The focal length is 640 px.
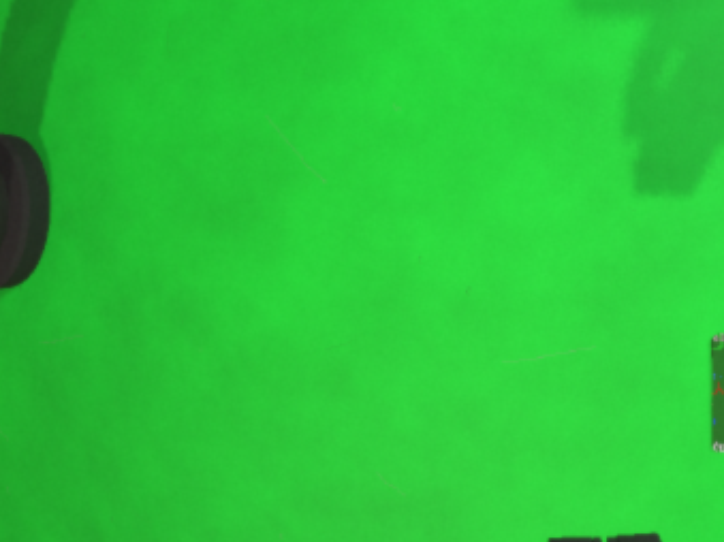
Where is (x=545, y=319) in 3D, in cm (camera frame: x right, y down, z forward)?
(7.7, 2.1, 26.0)

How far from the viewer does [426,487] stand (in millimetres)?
283

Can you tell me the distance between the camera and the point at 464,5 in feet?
0.858

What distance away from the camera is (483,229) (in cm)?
26.5

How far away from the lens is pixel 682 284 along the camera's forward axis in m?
0.240

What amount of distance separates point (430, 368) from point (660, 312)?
0.103m

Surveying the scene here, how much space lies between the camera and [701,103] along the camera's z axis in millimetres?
232

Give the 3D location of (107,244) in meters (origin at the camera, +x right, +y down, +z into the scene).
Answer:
(-0.139, -0.013, 0.331)

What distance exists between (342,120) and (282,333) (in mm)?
101

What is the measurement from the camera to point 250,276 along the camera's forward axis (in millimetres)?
303

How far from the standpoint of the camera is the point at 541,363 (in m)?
0.262

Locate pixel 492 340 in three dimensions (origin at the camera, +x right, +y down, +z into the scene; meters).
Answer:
(0.055, 0.030, 0.268)

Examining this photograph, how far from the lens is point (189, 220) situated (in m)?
0.312

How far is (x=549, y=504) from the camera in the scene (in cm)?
26.5
